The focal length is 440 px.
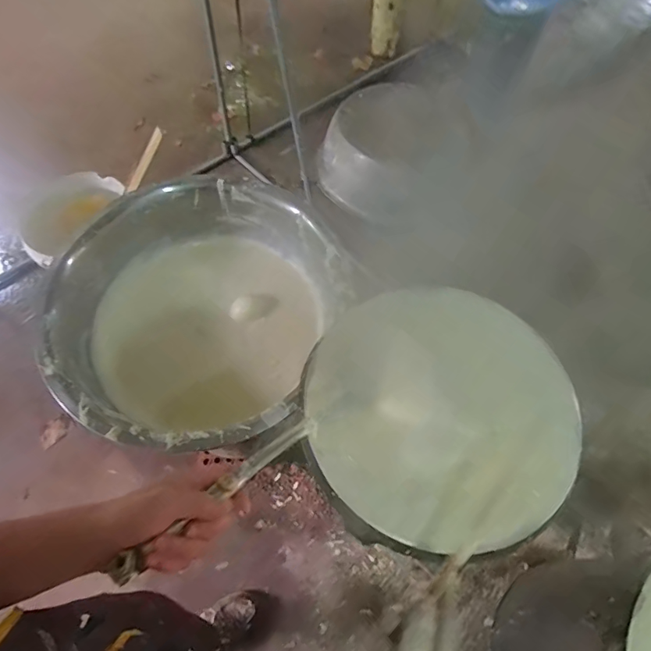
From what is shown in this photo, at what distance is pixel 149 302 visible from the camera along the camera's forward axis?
1.01m

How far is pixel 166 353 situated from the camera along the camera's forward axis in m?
0.88

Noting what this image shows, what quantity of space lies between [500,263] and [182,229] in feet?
5.88

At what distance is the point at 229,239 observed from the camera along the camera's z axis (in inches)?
41.84

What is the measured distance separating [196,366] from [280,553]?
697 mm

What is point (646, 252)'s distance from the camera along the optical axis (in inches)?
81.36

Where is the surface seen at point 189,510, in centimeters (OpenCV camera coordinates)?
(-11.2, 15.2, 36.6)

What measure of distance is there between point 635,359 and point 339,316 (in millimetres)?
1938

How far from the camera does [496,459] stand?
23.97 inches

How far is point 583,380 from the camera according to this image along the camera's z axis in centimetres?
218.5

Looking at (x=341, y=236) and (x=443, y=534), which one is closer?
(x=443, y=534)

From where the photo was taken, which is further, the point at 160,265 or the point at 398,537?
the point at 160,265

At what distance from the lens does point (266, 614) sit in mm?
1209

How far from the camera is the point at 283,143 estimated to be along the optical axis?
233.6 cm

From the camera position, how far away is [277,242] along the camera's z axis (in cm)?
110.9

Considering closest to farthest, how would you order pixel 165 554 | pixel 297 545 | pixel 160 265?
pixel 165 554
pixel 160 265
pixel 297 545

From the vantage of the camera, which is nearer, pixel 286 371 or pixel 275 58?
pixel 286 371

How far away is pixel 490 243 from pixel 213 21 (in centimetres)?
158.0

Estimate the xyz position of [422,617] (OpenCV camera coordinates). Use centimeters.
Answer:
(9.4, 28.4, 43.1)

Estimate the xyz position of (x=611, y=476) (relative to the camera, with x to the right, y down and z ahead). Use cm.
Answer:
(61.8, 32.6, 95.9)

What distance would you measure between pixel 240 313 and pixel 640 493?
907mm

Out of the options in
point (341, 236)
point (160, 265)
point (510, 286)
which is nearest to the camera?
point (160, 265)

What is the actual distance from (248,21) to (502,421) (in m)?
1.98
